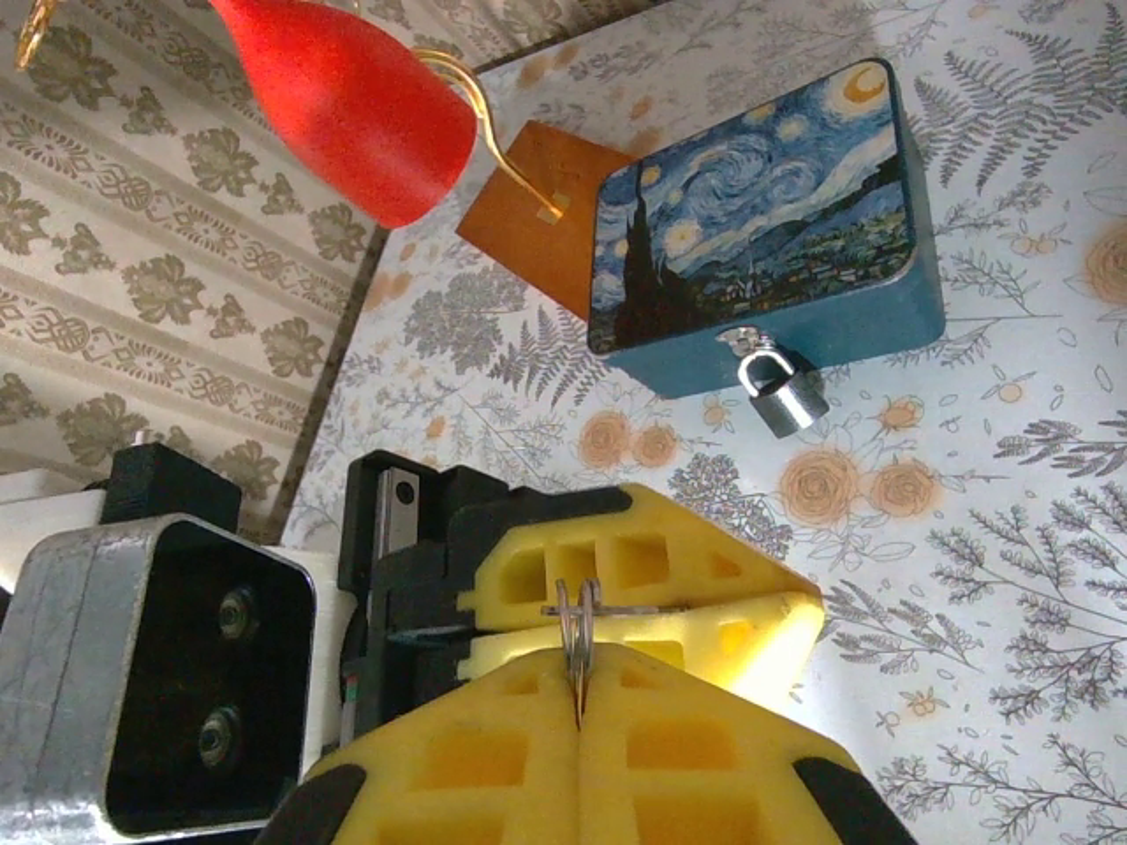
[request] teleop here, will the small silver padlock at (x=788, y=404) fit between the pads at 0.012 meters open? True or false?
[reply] False.
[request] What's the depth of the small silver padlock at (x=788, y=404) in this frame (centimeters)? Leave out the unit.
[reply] 36.0
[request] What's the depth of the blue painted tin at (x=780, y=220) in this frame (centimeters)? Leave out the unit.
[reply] 33.7
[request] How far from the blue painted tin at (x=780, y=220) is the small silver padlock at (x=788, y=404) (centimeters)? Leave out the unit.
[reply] 9.3
